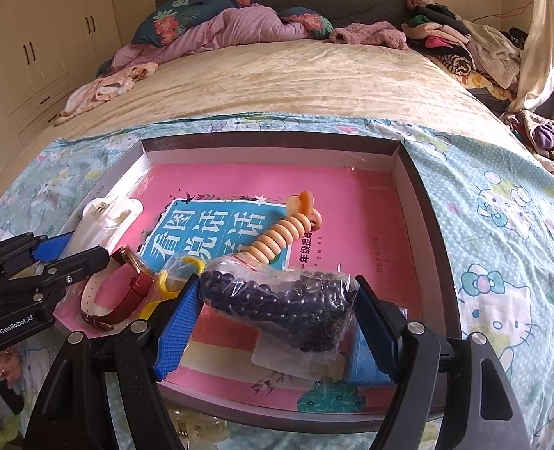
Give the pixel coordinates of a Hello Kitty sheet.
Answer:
(505, 243)

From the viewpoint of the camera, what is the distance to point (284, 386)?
0.357 ft

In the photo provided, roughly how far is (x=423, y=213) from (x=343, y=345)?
0.107 metres

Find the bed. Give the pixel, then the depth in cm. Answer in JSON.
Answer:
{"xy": [298, 79], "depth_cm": 46.2}

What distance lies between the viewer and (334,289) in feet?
0.341

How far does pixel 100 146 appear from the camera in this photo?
336 mm

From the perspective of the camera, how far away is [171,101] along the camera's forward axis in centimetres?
44.6

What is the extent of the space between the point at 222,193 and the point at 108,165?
0.720 feet

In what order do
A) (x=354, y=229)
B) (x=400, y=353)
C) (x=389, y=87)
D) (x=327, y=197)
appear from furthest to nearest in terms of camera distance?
(x=389, y=87)
(x=327, y=197)
(x=354, y=229)
(x=400, y=353)

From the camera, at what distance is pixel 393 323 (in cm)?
7.2

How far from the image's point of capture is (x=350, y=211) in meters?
0.192

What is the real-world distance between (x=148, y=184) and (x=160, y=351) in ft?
0.743

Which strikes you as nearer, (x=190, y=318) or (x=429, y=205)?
(x=190, y=318)

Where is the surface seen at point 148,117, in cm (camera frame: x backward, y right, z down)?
(-39.6, -25.9, -21.4)

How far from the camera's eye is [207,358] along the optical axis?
121 mm

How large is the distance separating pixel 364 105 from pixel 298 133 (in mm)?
222

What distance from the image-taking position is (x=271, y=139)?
0.746ft

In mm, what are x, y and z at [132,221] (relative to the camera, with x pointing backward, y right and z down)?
(-190, -131, -2)

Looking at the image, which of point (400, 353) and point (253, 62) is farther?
point (253, 62)
